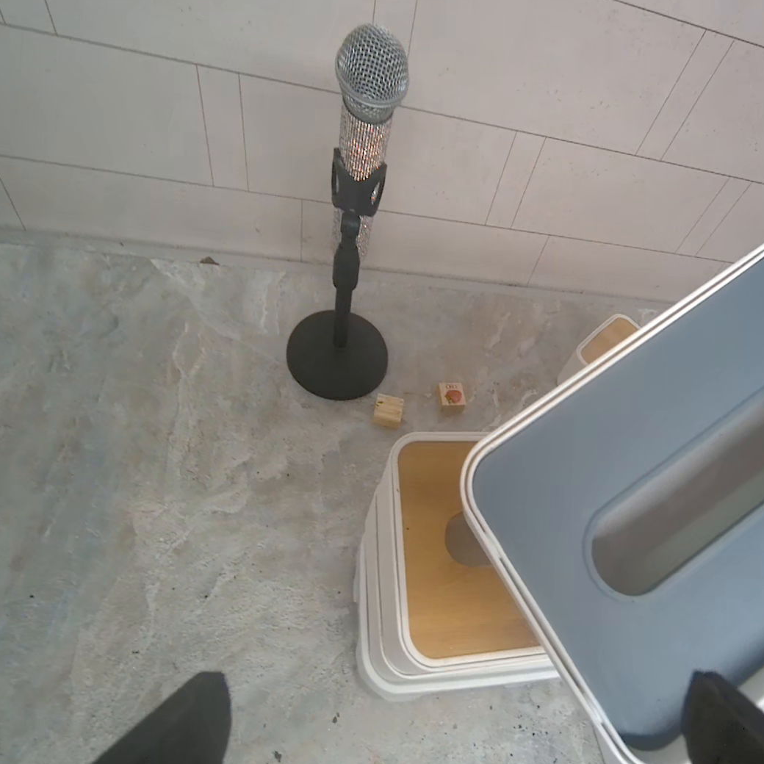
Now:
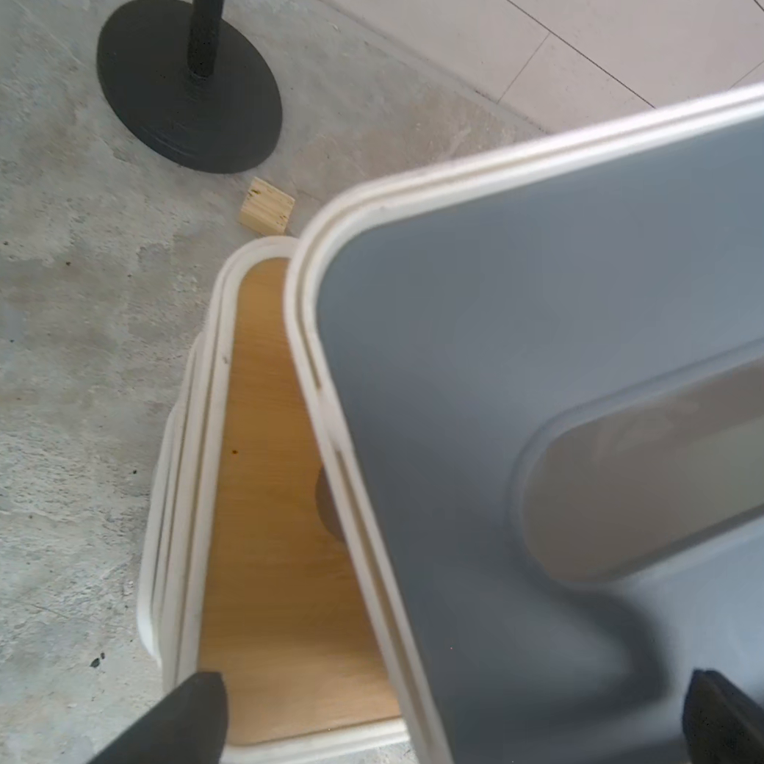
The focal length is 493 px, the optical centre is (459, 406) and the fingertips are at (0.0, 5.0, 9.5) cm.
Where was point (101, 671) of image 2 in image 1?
[338, 725]
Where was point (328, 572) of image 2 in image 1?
[458, 579]
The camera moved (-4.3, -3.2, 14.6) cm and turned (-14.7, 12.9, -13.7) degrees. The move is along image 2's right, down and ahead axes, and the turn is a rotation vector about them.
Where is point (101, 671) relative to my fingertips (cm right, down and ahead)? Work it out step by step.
In image 1: (338, 725)
Lens distortion: small, but non-square pixels can throw off triangulation
Estimated depth: about 25.2 cm
Right of the camera: about -18.3 cm
Down from the camera: about 12.6 cm
Offset = (right, down, depth) - fingertips = (-18.3, 12.6, 25.2) - (0.0, 5.0, 9.5) = (-18.3, 7.6, 15.7) cm
Would closing now pinch that exact spot? no
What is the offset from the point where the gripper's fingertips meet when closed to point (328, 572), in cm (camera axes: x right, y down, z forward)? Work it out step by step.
In image 1: (458, 579)
Lens distortion: small, but non-square pixels can throw off triangulation
Estimated depth: about 12.4 cm
Right of the camera: about -3.3 cm
Down from the camera: about 3.9 cm
Offset = (right, down, depth) - fingertips = (-3.3, 3.9, 12.4) - (0.0, 5.0, 9.5) = (-3.3, -1.1, 2.9) cm
Would closing now pinch that exact spot? no
